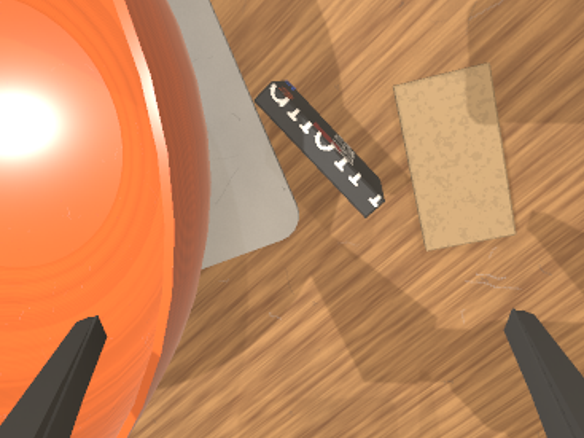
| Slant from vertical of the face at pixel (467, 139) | 90 deg |
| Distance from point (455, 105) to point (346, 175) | 5.4 centimetres |
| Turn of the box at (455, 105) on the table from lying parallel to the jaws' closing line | 77 deg |
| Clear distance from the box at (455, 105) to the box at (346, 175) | 1.2 centimetres |
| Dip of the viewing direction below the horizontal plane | 71 deg |
